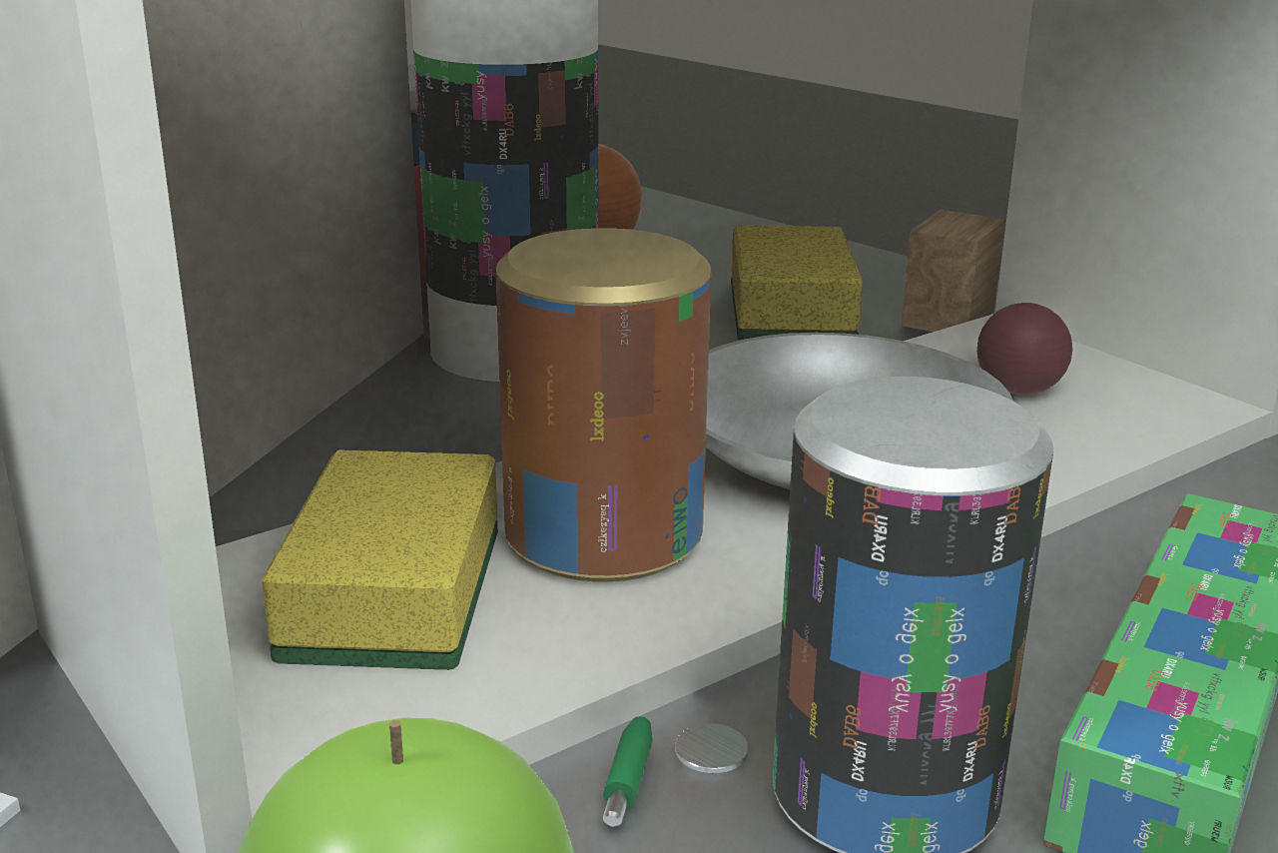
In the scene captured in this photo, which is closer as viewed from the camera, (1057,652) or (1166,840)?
(1166,840)

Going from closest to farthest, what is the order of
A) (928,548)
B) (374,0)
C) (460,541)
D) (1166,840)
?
(928,548), (1166,840), (460,541), (374,0)

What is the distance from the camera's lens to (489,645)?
1.505 feet

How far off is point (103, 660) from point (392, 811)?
0.499 ft

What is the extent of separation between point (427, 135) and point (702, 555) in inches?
10.54

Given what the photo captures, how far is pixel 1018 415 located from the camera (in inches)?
14.32

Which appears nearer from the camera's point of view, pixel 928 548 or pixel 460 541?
pixel 928 548

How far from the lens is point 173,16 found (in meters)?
0.514

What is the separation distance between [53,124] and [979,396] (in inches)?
9.36

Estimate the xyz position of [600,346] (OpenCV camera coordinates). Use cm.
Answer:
(-1.2, -2.6, 45.4)

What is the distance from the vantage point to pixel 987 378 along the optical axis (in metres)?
0.592

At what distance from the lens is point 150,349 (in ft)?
1.005

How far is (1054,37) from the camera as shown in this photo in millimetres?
682

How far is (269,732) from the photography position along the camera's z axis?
416mm

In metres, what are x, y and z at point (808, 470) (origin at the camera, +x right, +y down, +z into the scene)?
(0.043, 0.011, 0.353)

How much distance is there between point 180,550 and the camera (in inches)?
12.90

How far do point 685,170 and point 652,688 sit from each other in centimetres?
428.7
